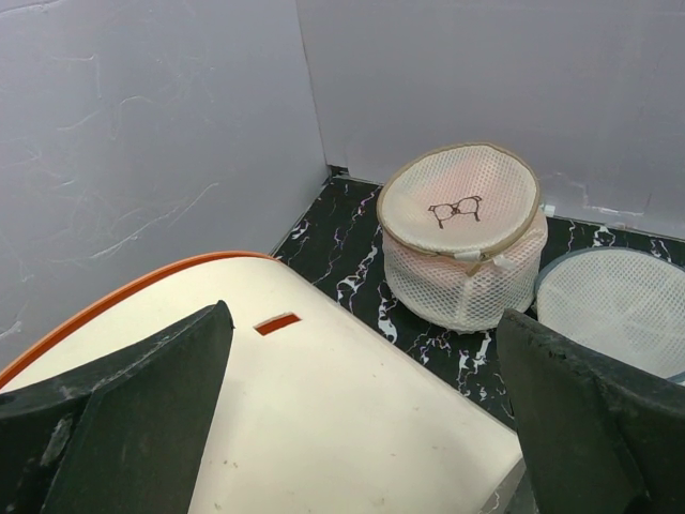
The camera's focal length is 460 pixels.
Is the gripper more to the left than the cream laundry basket seen at (461, 220) is? Answer: Yes.
Determine if the end effector, advanced 60 cm along its pointing direction, would still be short of the cream laundry basket seen at (461, 220). Answer: No.
Sideways move to line up with the laundry bag seen at (623, 302), please. Answer in centimeters. Answer: right: 25.1
